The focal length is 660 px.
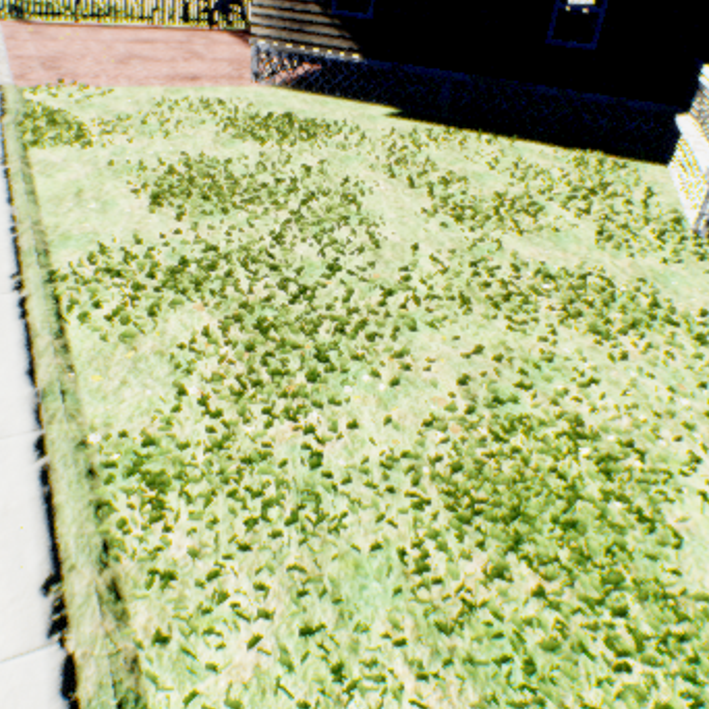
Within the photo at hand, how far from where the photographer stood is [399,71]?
15226mm

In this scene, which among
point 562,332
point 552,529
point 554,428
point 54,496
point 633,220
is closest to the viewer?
point 54,496

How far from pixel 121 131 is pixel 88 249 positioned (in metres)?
5.07

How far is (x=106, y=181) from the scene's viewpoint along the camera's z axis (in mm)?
9611

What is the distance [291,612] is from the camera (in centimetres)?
420

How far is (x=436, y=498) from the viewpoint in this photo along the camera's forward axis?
5.18 metres

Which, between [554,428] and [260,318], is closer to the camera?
[554,428]

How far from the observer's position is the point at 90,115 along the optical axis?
40.7ft

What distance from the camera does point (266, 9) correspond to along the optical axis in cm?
1524

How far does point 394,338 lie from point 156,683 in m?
3.92

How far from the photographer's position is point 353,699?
12.8ft

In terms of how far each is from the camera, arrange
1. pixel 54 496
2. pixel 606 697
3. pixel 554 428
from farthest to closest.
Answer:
pixel 554 428, pixel 54 496, pixel 606 697

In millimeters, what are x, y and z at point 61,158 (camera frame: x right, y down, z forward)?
(-4781, -3194, 10205)

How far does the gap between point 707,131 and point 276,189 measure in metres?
7.40

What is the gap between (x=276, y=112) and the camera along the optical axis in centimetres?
1407

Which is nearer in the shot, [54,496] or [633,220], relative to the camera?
[54,496]

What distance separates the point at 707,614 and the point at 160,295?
215 inches

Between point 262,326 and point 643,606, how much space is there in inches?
154

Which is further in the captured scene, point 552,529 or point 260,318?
point 260,318

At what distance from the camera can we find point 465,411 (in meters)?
6.03

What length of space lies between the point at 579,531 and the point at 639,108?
40.0ft

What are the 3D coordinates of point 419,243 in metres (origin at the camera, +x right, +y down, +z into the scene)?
(0.89, -1.56, 9.06)

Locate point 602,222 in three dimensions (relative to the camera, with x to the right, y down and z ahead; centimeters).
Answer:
(385, -210, 1040)
